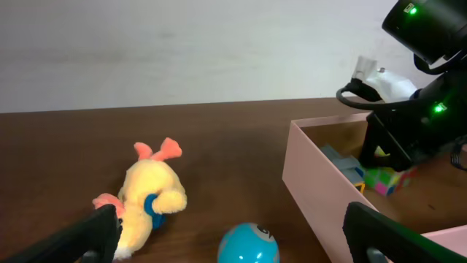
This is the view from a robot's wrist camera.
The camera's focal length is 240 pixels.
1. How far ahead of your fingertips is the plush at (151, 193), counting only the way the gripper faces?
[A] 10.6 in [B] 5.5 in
B
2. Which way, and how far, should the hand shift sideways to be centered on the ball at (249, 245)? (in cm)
1.3 cm right
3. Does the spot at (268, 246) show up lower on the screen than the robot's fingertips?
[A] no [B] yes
B
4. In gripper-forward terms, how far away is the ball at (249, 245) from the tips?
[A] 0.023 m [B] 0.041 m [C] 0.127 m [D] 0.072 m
D
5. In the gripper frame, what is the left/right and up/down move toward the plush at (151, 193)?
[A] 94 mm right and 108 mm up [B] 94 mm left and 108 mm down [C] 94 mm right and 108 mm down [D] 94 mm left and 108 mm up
B
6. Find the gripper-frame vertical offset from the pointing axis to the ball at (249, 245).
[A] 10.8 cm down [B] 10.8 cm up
A
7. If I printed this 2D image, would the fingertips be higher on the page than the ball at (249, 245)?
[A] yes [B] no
A
